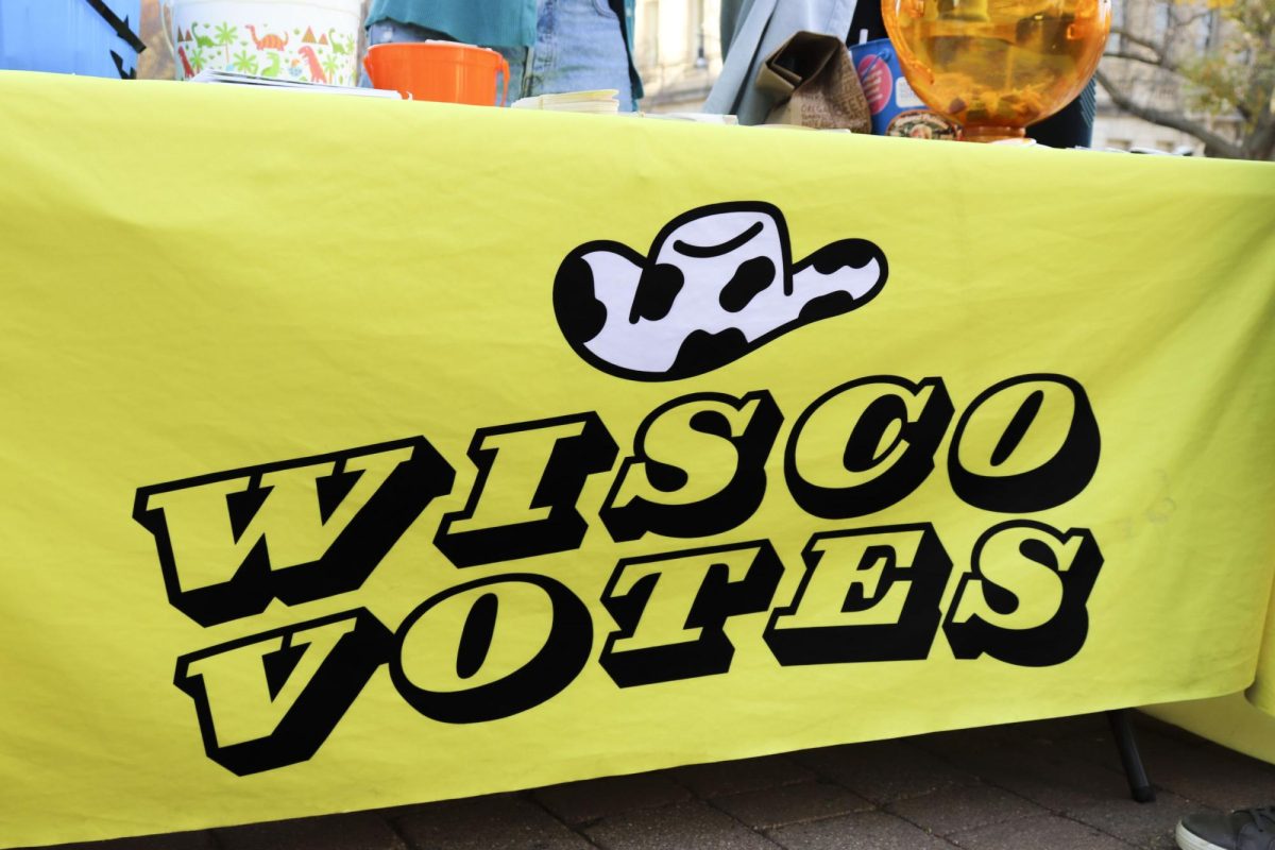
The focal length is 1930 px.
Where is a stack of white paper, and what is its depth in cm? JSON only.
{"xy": [289, 85], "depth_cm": 204.5}
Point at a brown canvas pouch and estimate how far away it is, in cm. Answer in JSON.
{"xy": [815, 84], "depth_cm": 260.8}
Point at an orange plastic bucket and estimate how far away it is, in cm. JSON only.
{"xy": [439, 71], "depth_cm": 227.0}
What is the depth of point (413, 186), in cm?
197.4
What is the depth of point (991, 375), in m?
2.236
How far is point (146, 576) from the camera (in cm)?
192.9
